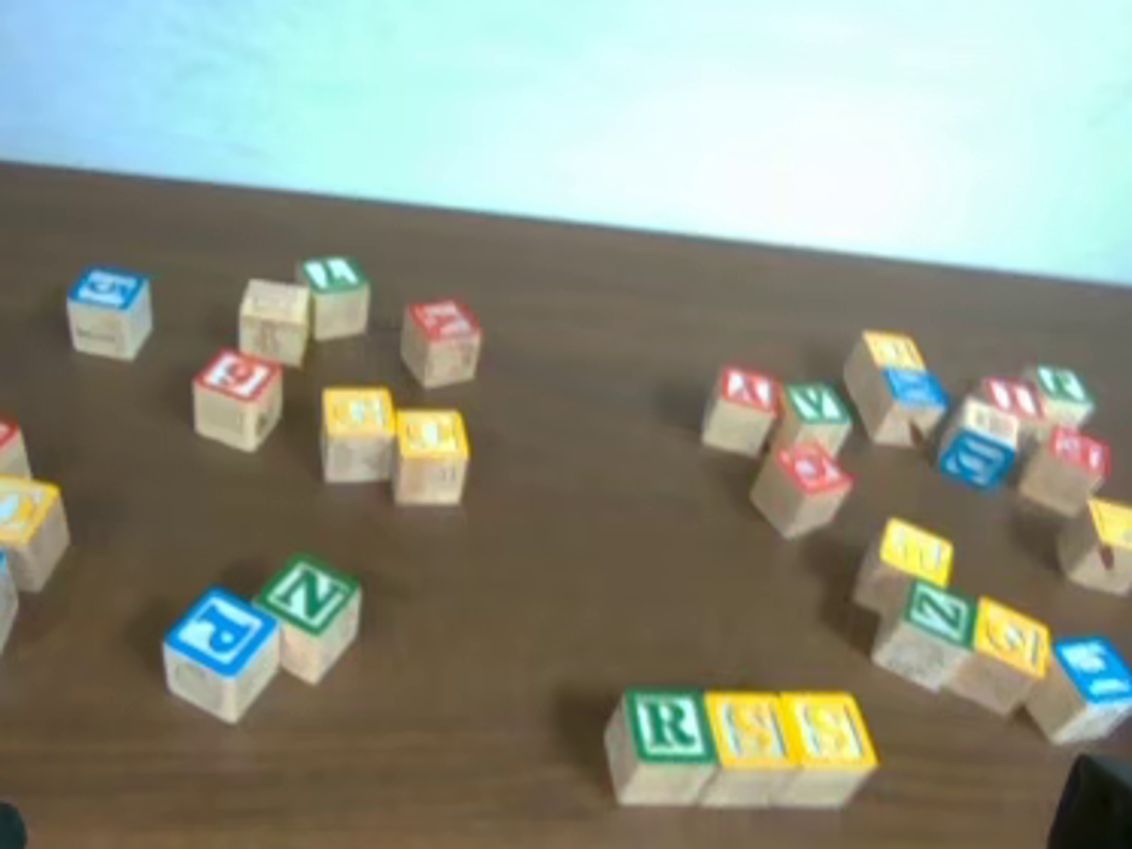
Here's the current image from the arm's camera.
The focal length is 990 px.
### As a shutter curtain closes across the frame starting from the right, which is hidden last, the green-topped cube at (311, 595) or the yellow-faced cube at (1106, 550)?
the green-topped cube

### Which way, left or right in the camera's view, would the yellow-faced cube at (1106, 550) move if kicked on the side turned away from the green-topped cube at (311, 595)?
left

